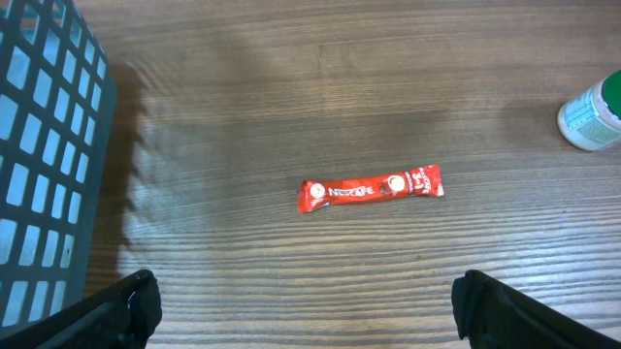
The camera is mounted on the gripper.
Prompt: How would you describe where the basket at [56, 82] is, relative to the fingers, on all three gripper axes?
Response: left 19.7 centimeters, then up 3.1 centimeters, then forward 17.7 centimeters

Prompt: Estimate the straight-line distance from the gripper tips to the bottle.
Response: 38.8 centimeters

